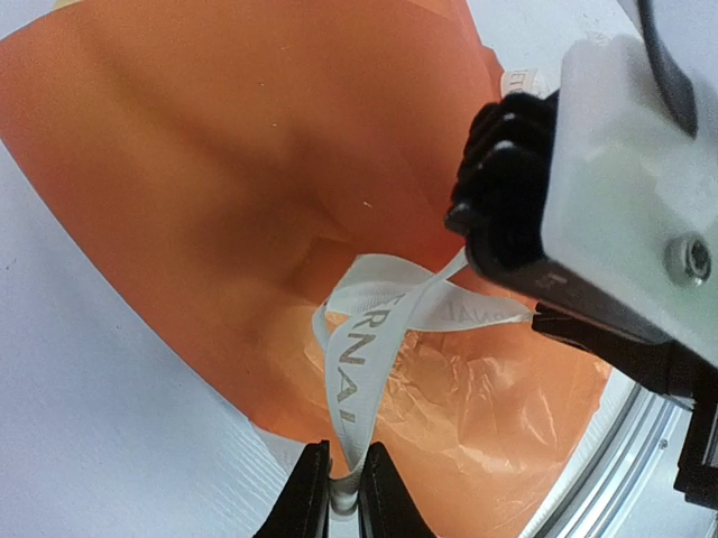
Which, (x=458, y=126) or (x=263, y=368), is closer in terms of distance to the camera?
(x=263, y=368)

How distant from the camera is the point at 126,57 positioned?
0.494 feet

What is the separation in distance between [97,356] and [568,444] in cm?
25.7

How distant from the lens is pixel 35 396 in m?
0.132

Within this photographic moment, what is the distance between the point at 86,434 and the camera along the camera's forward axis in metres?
0.139

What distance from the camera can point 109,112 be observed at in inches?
5.87

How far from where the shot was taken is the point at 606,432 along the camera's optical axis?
24.9 cm

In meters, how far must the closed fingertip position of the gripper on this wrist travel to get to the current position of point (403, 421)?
0.076

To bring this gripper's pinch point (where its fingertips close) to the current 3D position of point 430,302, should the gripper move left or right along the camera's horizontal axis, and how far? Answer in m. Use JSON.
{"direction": "right", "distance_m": 0.032}

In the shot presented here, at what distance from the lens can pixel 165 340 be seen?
0.158m

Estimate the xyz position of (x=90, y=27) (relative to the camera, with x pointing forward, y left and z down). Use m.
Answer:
(0.143, 0.137, -0.124)

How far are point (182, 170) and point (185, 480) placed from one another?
14.7 centimetres

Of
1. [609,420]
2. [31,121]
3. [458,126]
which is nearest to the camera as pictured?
[31,121]

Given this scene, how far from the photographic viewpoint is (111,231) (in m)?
0.151

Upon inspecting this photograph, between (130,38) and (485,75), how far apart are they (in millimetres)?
211

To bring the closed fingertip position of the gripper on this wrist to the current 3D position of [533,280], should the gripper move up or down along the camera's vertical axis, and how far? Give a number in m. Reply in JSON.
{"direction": "up", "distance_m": 0.049}

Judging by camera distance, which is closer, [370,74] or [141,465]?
[141,465]

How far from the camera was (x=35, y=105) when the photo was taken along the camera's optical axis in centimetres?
13.6

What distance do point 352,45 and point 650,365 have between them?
0.665ft

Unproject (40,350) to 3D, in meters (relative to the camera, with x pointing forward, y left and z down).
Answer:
(0.136, 0.145, 0.042)

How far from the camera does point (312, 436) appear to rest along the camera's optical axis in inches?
6.60

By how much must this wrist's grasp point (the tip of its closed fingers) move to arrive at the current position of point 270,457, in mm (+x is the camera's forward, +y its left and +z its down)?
(73, 39, 44)

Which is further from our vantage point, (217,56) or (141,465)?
(217,56)

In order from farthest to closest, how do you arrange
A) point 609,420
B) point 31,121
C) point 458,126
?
point 609,420 → point 458,126 → point 31,121

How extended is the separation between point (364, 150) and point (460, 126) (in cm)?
6.2

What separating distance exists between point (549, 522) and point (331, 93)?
13.17 inches

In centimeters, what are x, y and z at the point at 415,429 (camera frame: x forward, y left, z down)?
(16.4, -3.1, 7.8)
